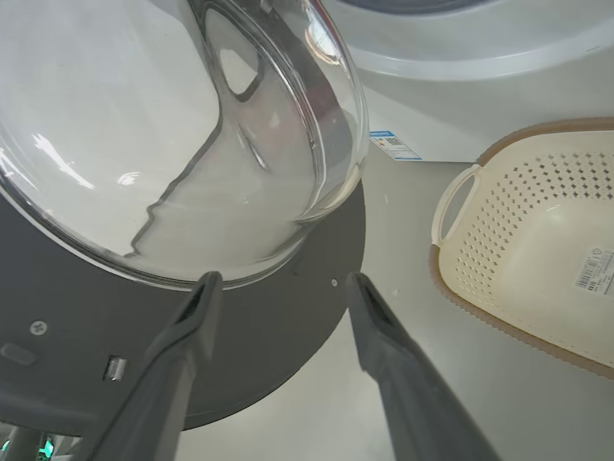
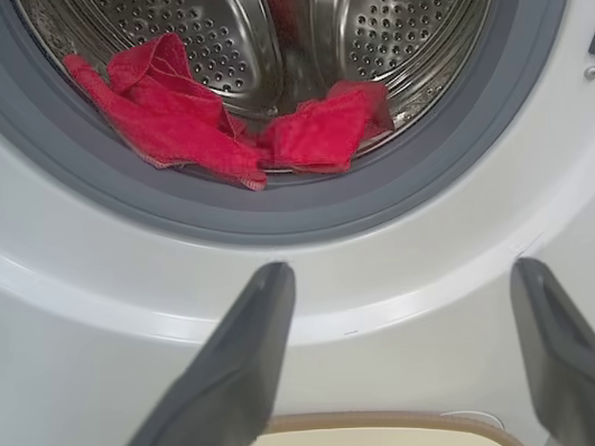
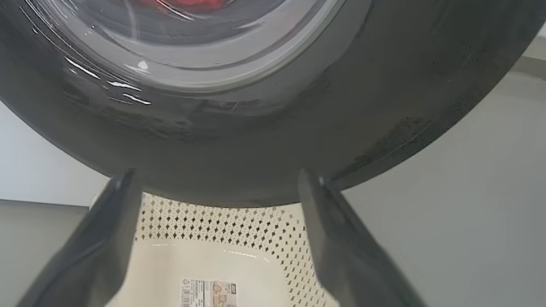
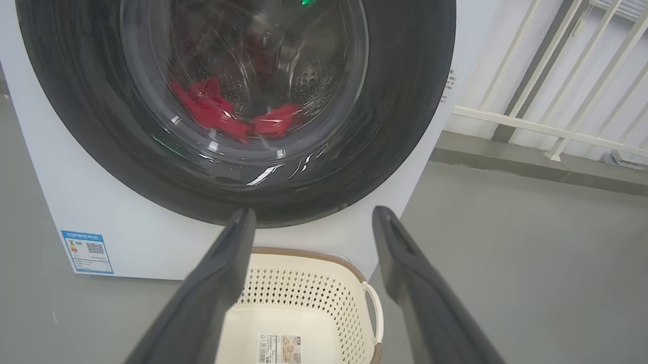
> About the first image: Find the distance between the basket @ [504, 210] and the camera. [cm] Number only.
38.9
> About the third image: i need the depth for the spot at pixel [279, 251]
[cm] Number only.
58.2
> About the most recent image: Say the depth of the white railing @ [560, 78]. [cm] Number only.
136.1
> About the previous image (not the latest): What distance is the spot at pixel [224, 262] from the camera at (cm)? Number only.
56.1
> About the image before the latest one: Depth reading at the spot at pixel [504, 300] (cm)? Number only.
71.4
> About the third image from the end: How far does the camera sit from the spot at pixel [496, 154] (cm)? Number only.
32.4
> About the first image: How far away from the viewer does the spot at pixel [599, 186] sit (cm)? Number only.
40.0
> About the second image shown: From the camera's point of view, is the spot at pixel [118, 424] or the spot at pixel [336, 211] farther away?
spot at pixel [118, 424]
